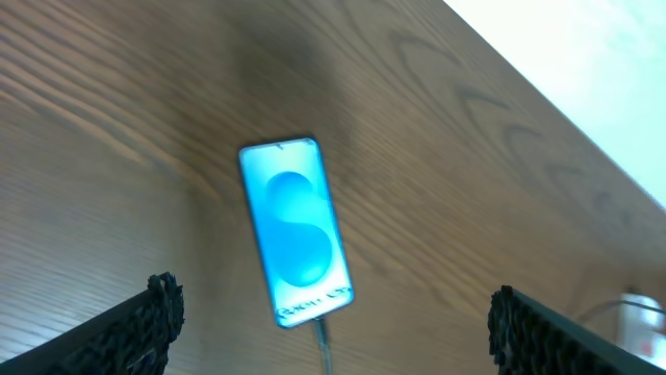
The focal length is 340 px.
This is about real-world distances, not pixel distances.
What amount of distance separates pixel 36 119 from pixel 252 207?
15.8 cm

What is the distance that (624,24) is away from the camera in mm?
382

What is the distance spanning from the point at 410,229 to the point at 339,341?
0.13 metres

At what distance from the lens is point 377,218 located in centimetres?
34.7

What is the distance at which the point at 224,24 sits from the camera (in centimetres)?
29.5

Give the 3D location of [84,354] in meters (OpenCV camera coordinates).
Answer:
(-0.049, 0.033, 0.065)

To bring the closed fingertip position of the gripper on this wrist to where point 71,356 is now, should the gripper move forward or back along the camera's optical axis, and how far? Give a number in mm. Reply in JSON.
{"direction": "back", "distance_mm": 33}

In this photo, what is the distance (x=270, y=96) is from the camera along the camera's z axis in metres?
0.31

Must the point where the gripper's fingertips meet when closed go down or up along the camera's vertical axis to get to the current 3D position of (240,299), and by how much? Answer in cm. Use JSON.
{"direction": "down", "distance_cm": 5.8}

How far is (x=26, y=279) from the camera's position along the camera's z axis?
0.22 metres

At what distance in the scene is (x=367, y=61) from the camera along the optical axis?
363mm

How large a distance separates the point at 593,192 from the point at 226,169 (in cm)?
58.1

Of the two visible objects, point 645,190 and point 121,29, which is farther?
point 645,190

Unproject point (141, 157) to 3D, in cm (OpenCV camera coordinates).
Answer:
(-14.7, -2.3, 25.4)

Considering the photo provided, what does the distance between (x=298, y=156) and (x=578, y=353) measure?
0.26 m

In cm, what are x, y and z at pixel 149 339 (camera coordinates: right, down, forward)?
(-4.8, 3.9, 8.7)

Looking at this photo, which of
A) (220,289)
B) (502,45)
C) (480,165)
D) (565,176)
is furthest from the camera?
(565,176)

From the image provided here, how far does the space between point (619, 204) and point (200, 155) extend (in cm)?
68.5

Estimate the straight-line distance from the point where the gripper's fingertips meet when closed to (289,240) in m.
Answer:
0.20

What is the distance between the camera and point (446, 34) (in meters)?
0.43

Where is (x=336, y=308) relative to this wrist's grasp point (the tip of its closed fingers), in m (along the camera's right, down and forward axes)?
(0.002, 0.079, 0.219)

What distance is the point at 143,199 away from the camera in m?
0.25

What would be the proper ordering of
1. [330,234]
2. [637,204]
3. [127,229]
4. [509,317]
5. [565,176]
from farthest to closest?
[637,204], [565,176], [330,234], [127,229], [509,317]

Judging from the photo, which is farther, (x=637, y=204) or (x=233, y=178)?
(x=637, y=204)

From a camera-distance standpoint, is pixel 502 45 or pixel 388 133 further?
pixel 502 45

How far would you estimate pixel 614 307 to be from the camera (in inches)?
21.36

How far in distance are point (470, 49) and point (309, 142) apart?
28.1 centimetres
